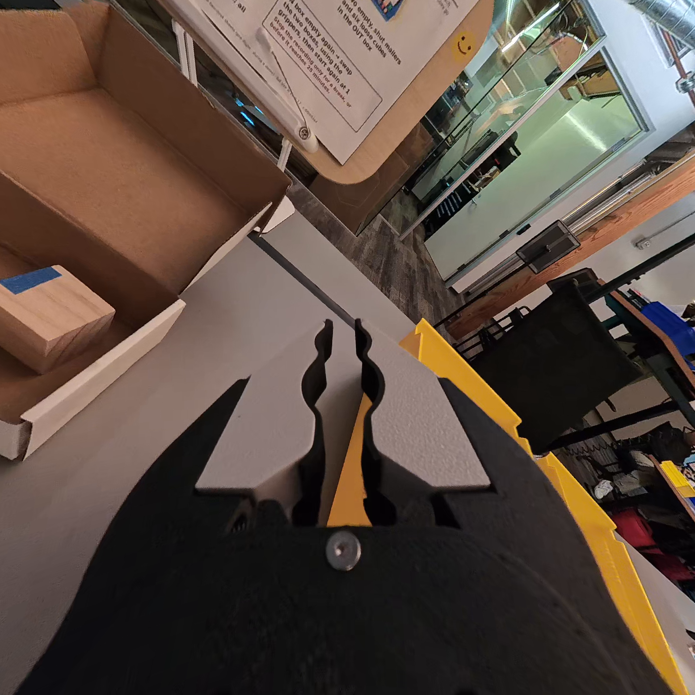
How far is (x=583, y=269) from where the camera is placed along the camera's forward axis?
227.0 centimetres

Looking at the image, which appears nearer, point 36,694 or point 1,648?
point 36,694

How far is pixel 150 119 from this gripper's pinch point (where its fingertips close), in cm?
23.3

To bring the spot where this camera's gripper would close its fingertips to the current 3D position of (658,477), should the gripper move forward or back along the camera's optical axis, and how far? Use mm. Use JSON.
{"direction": "forward", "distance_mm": 2965}

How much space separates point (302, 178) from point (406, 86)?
2.636 metres

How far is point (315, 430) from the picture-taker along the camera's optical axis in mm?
78

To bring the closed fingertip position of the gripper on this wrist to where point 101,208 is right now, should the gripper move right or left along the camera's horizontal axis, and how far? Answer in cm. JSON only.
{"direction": "left", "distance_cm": 15.7}

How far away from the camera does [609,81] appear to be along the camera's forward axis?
9.360 feet

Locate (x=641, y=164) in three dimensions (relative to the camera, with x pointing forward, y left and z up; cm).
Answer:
(333.0, -336.3, 208.6)

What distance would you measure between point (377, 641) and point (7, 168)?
27.7 centimetres

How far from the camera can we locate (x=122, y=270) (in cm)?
19.1

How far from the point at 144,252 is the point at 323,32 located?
28.2cm

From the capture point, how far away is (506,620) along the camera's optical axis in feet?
0.140

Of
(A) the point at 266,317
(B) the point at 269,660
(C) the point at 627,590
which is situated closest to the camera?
(B) the point at 269,660

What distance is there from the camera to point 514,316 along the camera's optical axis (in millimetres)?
2215

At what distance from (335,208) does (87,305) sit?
273.3 centimetres

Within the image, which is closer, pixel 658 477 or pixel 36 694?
pixel 36 694

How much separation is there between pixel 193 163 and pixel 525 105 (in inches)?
168.55

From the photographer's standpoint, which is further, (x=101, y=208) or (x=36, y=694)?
(x=101, y=208)

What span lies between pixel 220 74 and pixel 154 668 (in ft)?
12.661

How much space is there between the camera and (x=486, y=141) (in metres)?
3.458

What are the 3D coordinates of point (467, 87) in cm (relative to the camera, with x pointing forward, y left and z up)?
(395.0, -162.6, 351.9)

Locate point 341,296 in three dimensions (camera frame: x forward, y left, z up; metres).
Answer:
(0.463, 0.010, 0.081)

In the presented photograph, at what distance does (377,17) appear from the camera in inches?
11.06

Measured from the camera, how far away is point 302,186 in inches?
99.83

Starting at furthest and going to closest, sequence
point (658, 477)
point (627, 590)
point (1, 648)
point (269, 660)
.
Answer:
point (658, 477)
point (627, 590)
point (1, 648)
point (269, 660)

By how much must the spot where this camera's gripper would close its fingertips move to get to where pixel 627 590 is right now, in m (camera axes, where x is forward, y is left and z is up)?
(0.319, -0.455, -0.407)
